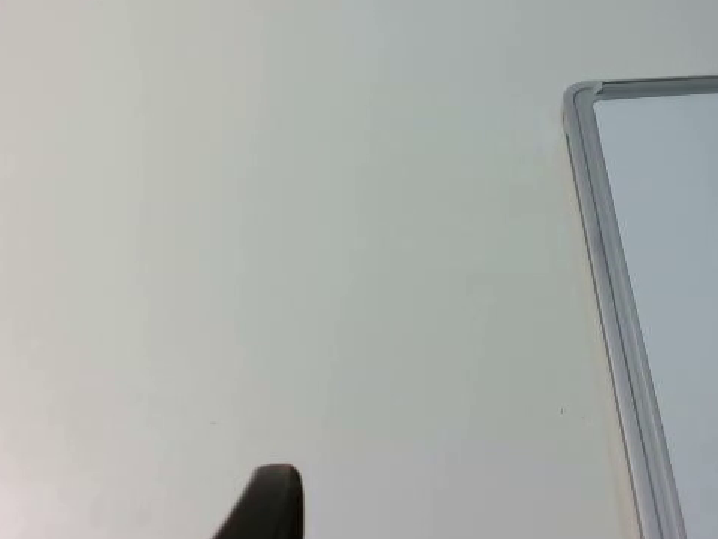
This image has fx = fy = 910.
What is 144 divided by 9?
16
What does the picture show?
It shows a plain, pale surface with part of a grey-framed white panel, perhaps a whiteboard, at the right.
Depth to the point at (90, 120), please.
0.613 metres.
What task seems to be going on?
Unclear; no task is evident
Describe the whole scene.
Most of the view is a smooth, nearly empty off-white surface with a few tiny specks. On the right is part of a white panel with a grey frame and a rounded corner. A dark shape, probably part of the gripper, pokes in at the bottom edge.
